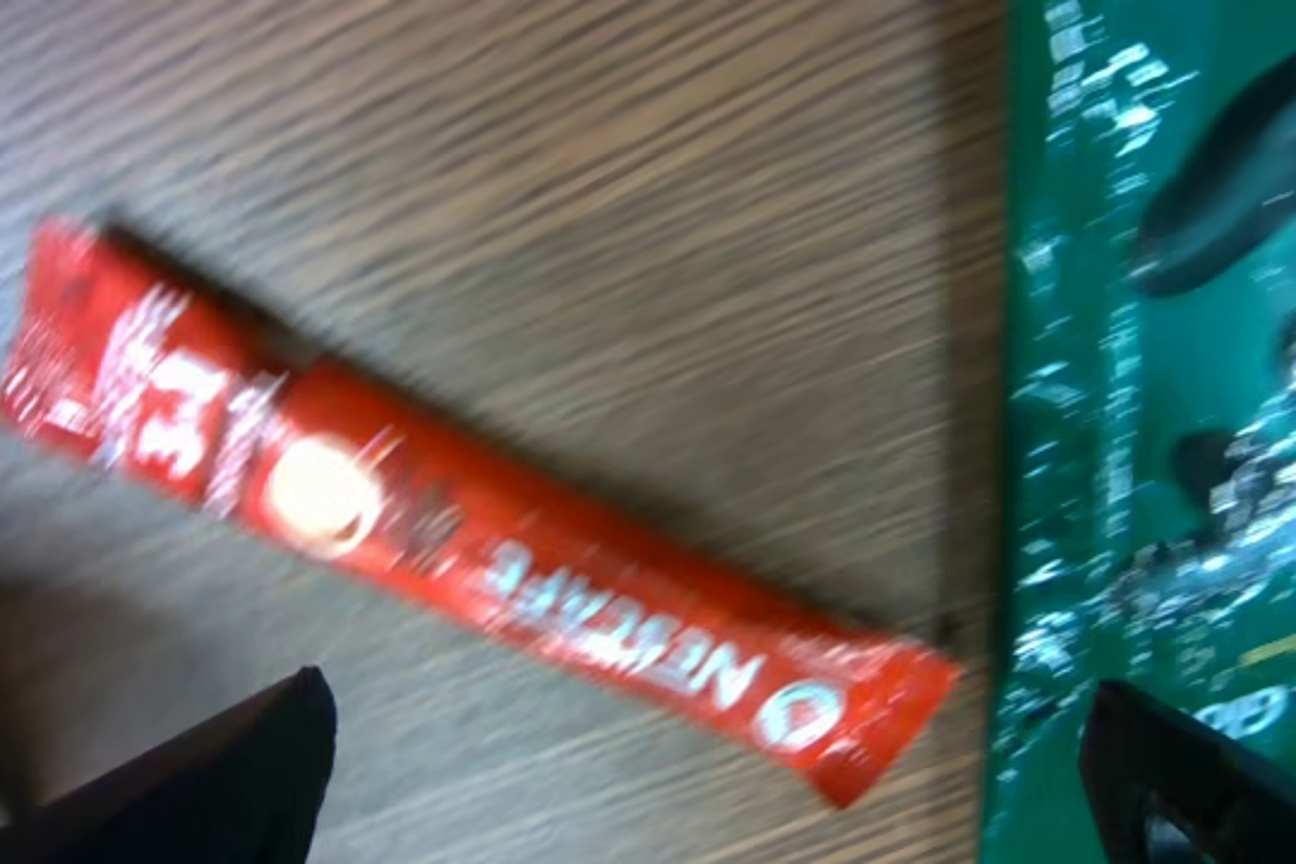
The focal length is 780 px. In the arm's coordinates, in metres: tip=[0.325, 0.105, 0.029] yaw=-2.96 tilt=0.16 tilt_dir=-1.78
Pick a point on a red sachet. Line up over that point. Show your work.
Red sachet: at (152, 387)
Going straight down, the gripper lands at: (696, 592)
Error right in the picture: about -0.079 m
Error up in the picture: about 0.035 m
Picture right, in the arm's axes = (cos(yaw), sin(yaw)) = (cos(-2.96), sin(-2.96)) = (-0.984, -0.181)
Picture up, in the arm's axes = (-sin(yaw), cos(yaw)) = (0.181, -0.984)
Move = error right * picture right + error up * picture up = -0.079 * (-0.984, -0.181) + 0.035 * (0.181, -0.984) = (0.084, -0.020) m
Target = tip + move = (0.325, 0.105) + (0.084, -0.020) = (0.409, 0.085) m
Length of the move = sqrt(0.084^2 + (-0.020)^2) = 0.086 m
Lined up to begin with (within 0.02 m)? 0.086 >= 0.02, so no
